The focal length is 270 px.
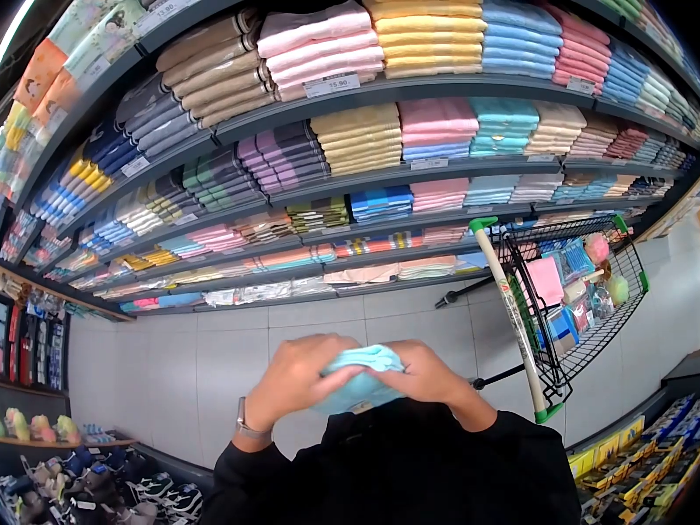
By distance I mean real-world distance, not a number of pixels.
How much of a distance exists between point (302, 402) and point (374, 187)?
2.259 ft

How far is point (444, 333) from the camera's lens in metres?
1.47

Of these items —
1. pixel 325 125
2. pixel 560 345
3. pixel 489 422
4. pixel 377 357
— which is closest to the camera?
pixel 377 357

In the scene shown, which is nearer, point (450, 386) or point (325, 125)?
point (450, 386)

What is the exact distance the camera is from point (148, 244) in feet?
3.01

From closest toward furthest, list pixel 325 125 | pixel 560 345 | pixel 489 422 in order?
1. pixel 489 422
2. pixel 325 125
3. pixel 560 345

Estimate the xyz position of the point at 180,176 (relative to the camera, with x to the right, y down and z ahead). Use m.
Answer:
(-0.474, -0.249, 0.623)

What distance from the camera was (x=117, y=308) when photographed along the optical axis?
195.5cm

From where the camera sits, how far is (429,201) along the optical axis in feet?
2.84

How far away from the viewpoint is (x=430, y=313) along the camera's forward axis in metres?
1.49

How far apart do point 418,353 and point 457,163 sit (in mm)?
586

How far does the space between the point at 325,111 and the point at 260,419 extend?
1.840 ft

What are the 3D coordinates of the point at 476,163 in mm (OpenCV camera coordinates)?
(370, -289, 688)

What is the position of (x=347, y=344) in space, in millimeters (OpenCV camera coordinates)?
(-2, 89, 284)

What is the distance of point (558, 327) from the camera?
776 millimetres

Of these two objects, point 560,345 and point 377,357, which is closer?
point 377,357

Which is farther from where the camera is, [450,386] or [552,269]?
[552,269]

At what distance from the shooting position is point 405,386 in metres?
0.28

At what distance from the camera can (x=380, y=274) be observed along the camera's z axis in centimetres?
135.5

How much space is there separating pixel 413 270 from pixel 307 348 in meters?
1.12

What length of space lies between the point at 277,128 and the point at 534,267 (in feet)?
3.15

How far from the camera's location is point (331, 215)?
0.88 m

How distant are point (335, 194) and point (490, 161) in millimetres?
485
